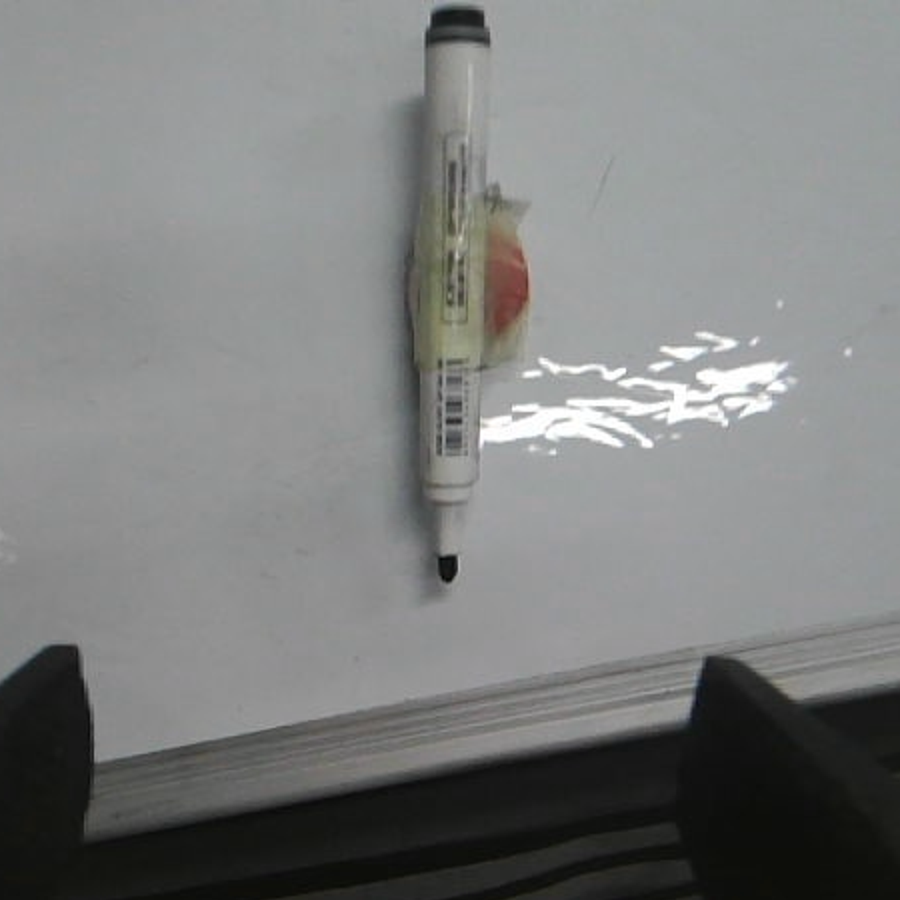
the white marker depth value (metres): 0.232
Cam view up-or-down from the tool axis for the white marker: up
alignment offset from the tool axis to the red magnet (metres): 0.031 to the right, then 0.021 up
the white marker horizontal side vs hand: right
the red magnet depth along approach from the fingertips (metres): 0.142
